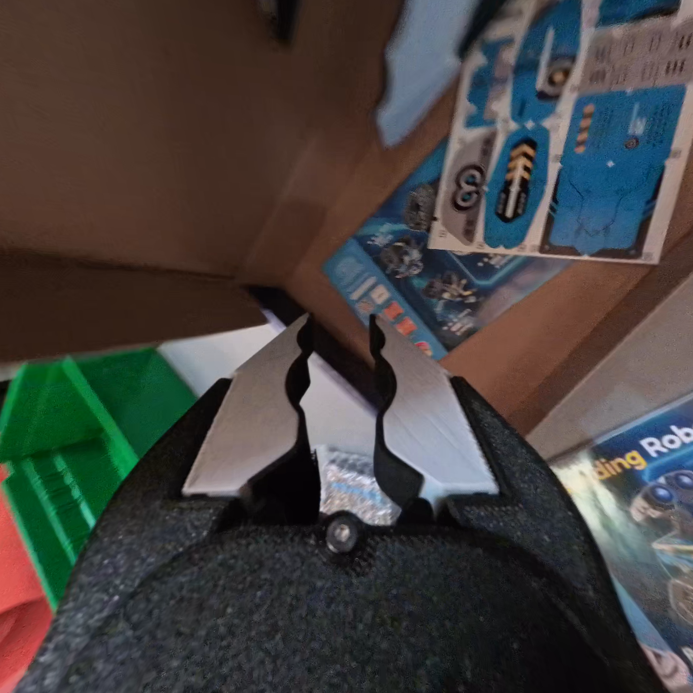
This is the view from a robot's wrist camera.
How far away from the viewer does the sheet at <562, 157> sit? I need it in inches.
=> 7.4 inches.
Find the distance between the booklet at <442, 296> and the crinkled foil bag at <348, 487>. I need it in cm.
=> 16.3 centimetres.
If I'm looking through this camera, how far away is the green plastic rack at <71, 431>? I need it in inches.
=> 15.2 inches.
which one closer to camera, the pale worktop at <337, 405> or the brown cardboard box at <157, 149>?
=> The brown cardboard box.
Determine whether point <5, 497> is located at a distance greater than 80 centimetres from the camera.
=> No.
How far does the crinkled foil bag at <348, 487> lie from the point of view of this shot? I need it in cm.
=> 22.4 centimetres.
